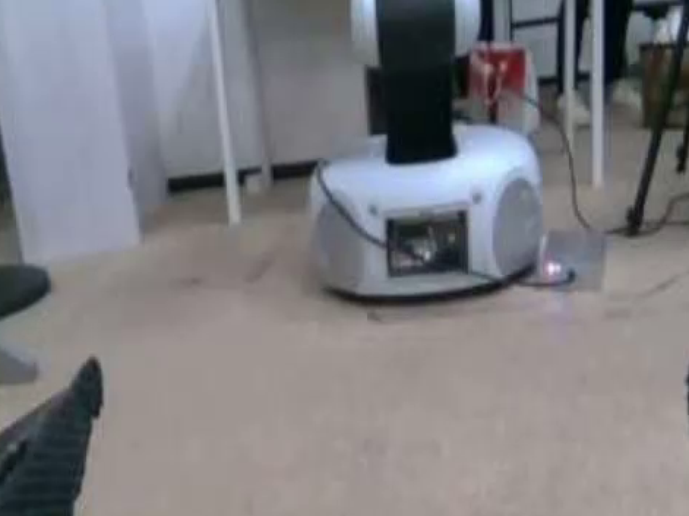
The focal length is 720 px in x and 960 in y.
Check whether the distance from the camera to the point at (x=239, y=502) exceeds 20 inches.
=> yes
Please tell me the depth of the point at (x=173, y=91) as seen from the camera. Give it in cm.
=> roughly 255.1 centimeters
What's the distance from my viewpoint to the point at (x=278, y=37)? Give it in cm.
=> roughly 249.7 centimeters
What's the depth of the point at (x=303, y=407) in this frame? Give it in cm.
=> roughly 120.2 centimeters
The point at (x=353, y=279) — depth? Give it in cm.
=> roughly 157.8 centimeters
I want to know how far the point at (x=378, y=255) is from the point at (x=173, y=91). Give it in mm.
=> roughly 1284 millimeters
